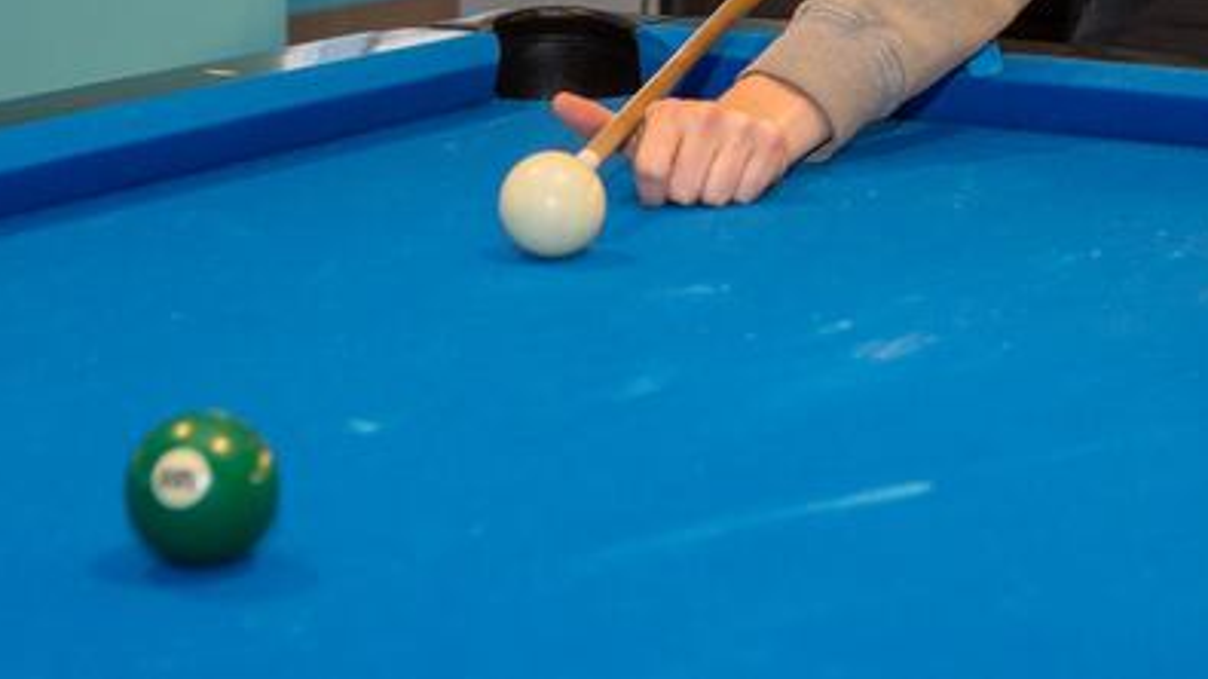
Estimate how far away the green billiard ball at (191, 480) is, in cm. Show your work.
Opposite edges: (201, 410), (201, 569)
Real size ≈ 5.8 cm
Size in the image = 569 − 410 = 159 px
Focal length ≈ 2570 px
Distance = focal length × real size ÷ size in the image = 2570 × 5.8 ÷ 159 = 93.7 cm
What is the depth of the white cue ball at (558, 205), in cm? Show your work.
Opposite edges: (497, 205), (607, 205)
Real size ≈ 6.0 cm
Size in the image = 607 − 497 = 110 px
Distance = focal length × real size ÷ size in the image = 2570 × 6.0 ÷ 110 = 140.2 cm
